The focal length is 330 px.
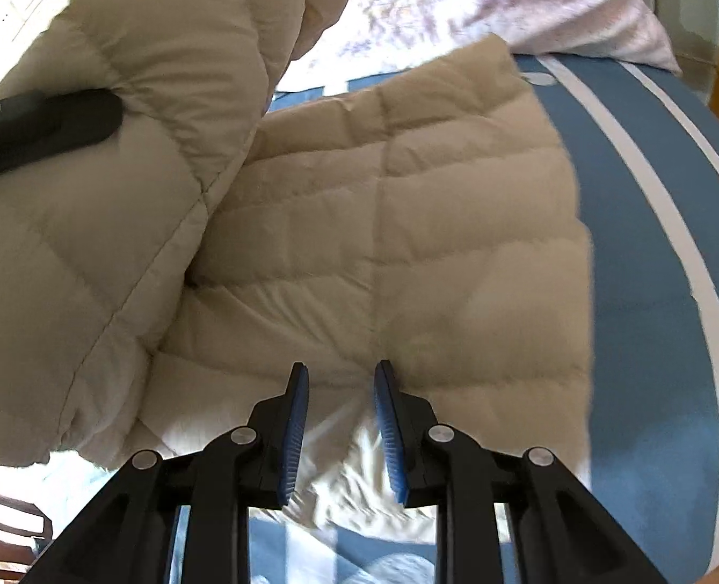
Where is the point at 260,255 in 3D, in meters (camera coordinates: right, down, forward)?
(-0.054, -0.020, 0.177)

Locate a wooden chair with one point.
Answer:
(4, 520)

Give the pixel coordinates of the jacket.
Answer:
(74, 241)

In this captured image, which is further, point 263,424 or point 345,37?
point 345,37

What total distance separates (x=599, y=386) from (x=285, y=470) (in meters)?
0.154

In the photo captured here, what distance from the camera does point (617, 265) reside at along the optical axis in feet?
0.505

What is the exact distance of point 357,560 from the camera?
0.408 ft

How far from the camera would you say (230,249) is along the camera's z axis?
183 millimetres

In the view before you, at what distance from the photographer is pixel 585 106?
0.707 feet

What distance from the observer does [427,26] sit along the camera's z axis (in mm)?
261

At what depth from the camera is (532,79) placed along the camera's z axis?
24.9 centimetres

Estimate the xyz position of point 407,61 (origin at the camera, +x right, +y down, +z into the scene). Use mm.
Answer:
(56, -252, 298)

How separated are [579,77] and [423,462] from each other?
381 mm

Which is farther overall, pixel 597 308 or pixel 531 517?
pixel 597 308

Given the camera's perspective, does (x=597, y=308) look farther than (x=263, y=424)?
Yes

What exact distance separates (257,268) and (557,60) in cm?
38.3

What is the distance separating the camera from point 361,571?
4.75 inches

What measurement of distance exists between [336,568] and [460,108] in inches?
10.80

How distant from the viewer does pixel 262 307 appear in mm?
166
